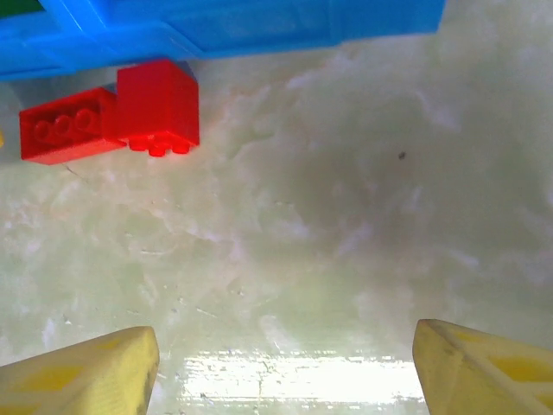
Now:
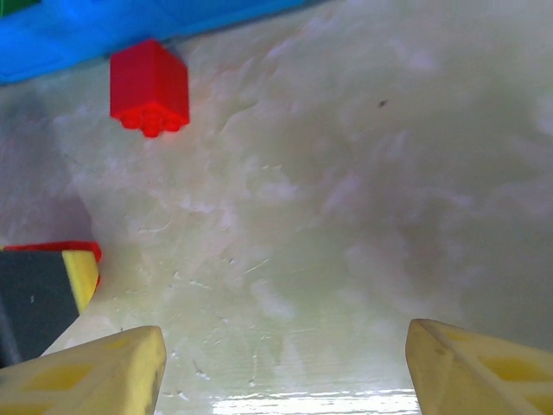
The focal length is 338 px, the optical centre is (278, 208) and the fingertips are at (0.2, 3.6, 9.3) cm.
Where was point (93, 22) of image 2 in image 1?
[106, 39]
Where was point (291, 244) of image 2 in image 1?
[301, 283]
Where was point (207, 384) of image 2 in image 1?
[211, 408]
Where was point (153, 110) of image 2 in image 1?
[165, 138]
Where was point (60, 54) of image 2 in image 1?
[61, 62]
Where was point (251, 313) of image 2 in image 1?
[257, 345]
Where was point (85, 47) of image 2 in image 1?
[89, 60]
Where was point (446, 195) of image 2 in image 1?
[455, 255]
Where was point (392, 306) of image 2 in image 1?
[396, 352]
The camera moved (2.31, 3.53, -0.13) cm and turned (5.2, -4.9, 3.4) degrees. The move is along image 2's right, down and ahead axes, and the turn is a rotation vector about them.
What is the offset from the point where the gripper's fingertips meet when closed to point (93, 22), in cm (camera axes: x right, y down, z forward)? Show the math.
In image 1: (106, 39)
Lens distortion: small
With the camera's turn undone = (106, 39) rotated by (-5.2, 4.9, -3.4) degrees = (139, 90)
Shift in y = 90 - 22 = 68 px
Pixels from centre = 90 - 208 = -118 px
Depth = (focal length × move down - pixels from centre × move ahead) / shift = (338 × 3.53 - (-118) × (-0.13)) / 68 = (1193.14 - 15.34) / 68 = 1177.8 / 68 = 17.3 cm
Right of the camera ≈ -9.7 cm
Down from the camera ≈ -9.7 cm
From the fingertips = (right, down, depth) - fingertips = (-9.7, -9.7, 17.3) - (0.2, 3.6, 9.3) = (-9.9, -13.3, 8.0) cm
Would closing now pinch that exact spot? no
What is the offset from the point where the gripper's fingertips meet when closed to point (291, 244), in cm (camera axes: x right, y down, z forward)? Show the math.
In image 1: (301, 283)
Lens distortion: small
With the camera's turn undone = (301, 283) rotated by (-5.2, 4.9, -3.4) degrees = (337, 314)
Shift in y = 314 - 244 = 70 px
Pixels from centre = 314 - 208 = 106 px
Depth = (focal length × move down - pixels from centre × move ahead) / shift = (338 × 3.53 - 106 × (-0.13)) / 70 = (1193.14 - (-13.78)) / 70 = 1206.92 / 70 = 17.2 cm
Right of the camera = (x - centre x) × depth / focal length = (291 - 278) × 17.2 / 338 = 0.7 cm
Down from the camera = (y - centre y) × depth / focal length = (244 - 208) × 17.2 / 338 = 1.8 cm
From the fingertips = (right, down, depth) - fingertips = (0.7, 1.8, 17.2) - (0.2, 3.6, 9.3) = (0.5, -1.8, 7.9) cm
Would closing now pinch that exact spot? no
